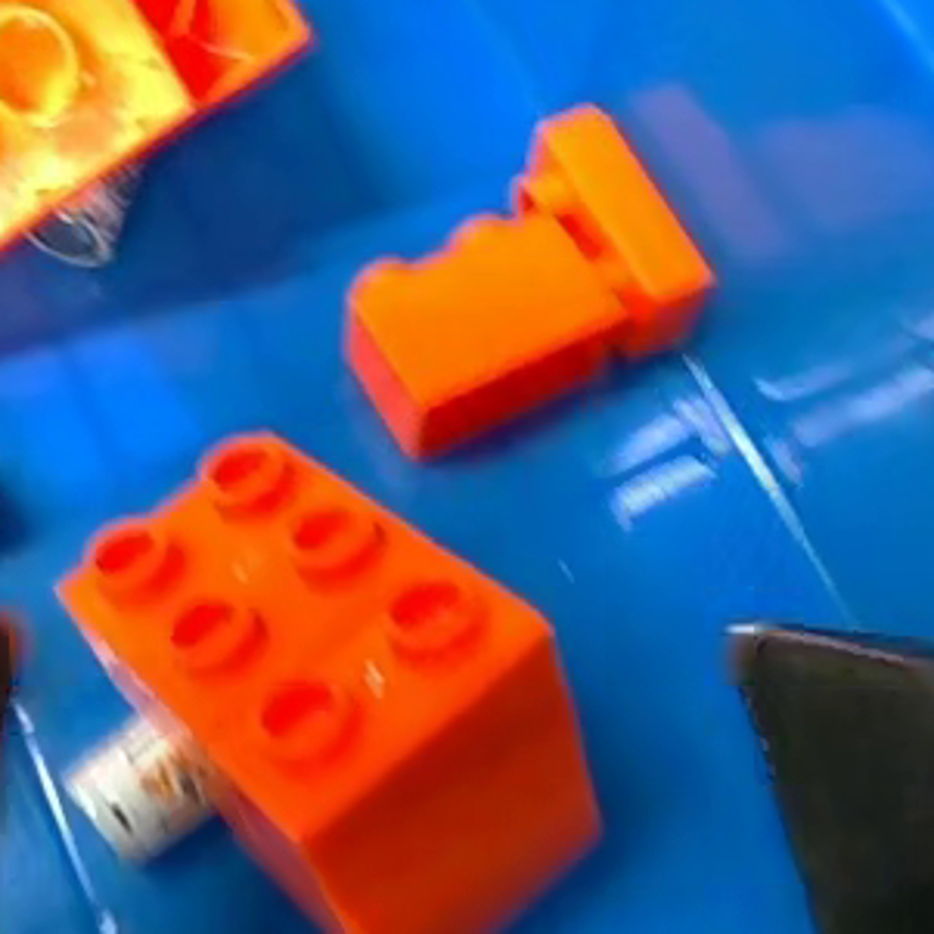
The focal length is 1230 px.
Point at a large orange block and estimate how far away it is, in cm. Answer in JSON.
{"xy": [336, 709], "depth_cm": 10.5}
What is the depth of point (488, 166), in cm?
17.2
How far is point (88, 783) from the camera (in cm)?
13.1
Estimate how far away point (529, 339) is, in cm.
14.8
